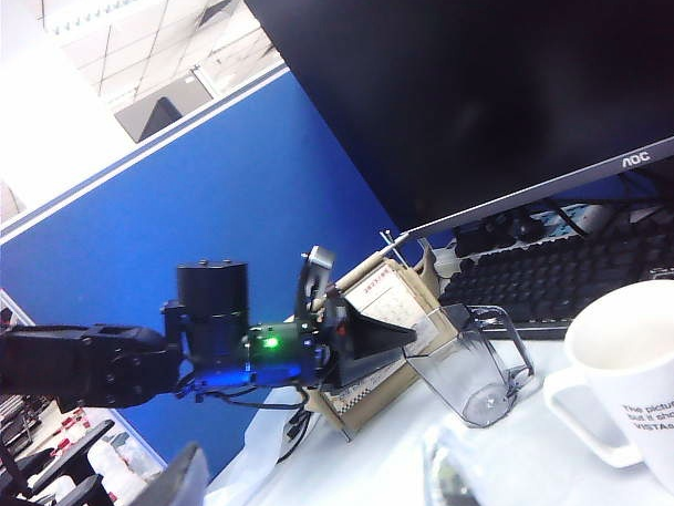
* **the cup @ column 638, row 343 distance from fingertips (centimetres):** 30.8
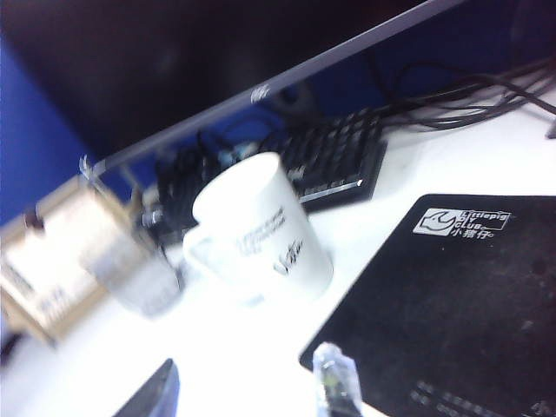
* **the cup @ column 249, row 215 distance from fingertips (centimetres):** 20.8
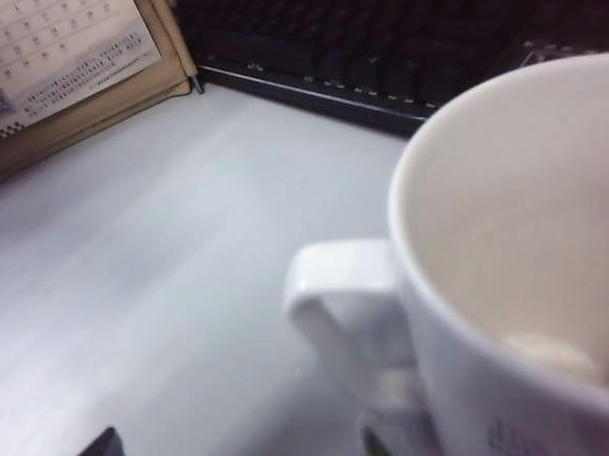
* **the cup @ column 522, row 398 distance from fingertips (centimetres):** 5.3
